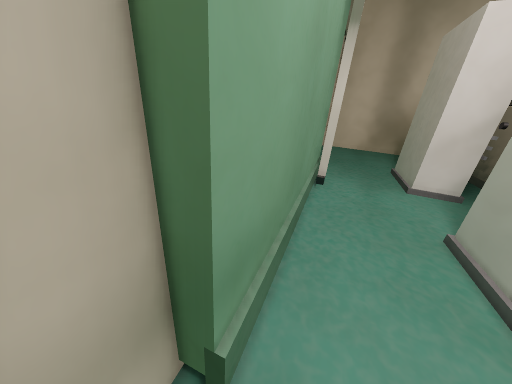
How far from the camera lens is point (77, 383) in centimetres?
30.2

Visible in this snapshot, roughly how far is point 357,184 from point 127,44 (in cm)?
235.9

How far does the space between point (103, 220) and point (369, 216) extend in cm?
169.1

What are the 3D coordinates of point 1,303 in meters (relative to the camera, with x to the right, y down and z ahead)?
(-0.263, 0.115, 0.206)

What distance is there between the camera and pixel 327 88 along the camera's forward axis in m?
1.642

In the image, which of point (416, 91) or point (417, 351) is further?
point (416, 91)

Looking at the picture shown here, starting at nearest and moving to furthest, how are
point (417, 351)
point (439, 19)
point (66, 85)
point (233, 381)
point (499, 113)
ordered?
point (66, 85) < point (233, 381) < point (417, 351) < point (499, 113) < point (439, 19)

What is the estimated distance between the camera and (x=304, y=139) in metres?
1.081

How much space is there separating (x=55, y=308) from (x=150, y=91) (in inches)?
12.29

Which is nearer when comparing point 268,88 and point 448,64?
point 268,88

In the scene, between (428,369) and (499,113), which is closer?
(428,369)

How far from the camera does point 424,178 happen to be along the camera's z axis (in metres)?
1.991

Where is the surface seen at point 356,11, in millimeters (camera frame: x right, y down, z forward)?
(810, -1454, 1608)

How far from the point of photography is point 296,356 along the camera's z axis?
64.5 centimetres

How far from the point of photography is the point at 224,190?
0.351m

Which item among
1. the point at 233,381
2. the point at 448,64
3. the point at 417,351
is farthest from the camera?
the point at 448,64

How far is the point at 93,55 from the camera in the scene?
233 mm

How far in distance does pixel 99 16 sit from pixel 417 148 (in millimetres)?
2719

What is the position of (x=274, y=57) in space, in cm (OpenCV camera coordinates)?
(4.0, -29.2, 43.3)

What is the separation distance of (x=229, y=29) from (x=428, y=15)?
4.919 meters

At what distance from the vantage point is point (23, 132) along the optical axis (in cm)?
19.4

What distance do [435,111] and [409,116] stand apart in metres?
2.317

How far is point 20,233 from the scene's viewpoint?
20.8cm
